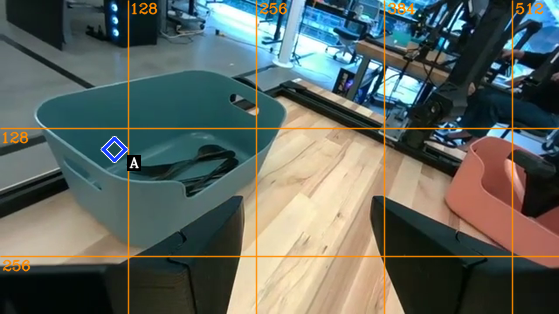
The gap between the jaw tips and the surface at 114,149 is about 364 mm.
